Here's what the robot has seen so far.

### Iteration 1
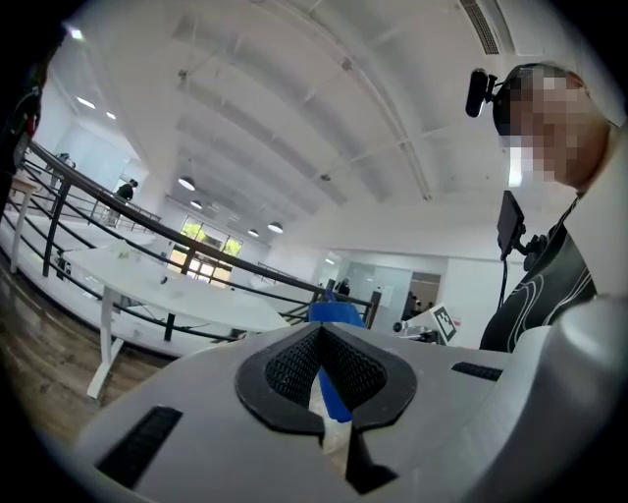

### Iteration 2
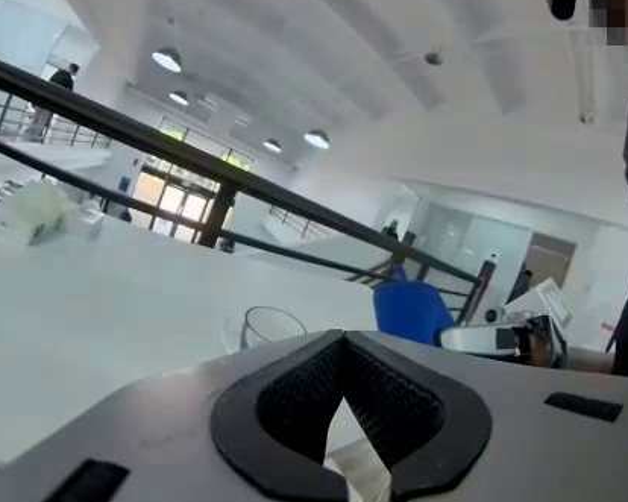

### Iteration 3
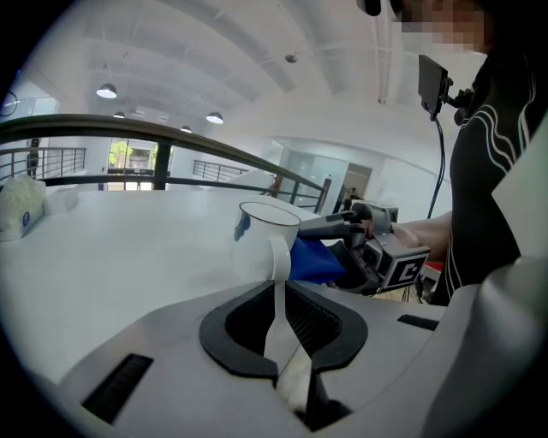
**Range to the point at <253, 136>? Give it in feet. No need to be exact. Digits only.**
13

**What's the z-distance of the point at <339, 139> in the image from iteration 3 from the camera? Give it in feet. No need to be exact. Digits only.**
9

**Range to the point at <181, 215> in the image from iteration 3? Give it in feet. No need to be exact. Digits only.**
1

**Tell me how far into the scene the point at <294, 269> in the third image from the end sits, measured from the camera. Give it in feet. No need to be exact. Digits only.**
18

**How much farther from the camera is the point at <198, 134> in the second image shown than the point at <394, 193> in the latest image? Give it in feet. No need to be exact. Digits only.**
12

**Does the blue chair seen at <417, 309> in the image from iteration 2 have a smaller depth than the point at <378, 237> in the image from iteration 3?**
No

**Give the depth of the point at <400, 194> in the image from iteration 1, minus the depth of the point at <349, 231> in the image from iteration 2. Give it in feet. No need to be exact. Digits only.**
7

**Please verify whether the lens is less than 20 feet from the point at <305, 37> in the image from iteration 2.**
Yes

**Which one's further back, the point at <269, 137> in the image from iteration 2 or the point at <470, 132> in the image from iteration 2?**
point at <269, 137> in the image from iteration 2

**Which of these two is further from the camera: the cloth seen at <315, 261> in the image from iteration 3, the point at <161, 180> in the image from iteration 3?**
point at <161, 180> in the image from iteration 3

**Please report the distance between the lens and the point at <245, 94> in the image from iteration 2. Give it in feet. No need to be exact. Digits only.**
17

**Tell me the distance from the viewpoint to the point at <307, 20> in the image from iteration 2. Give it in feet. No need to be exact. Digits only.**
8

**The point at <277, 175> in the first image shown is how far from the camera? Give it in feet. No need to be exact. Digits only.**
14

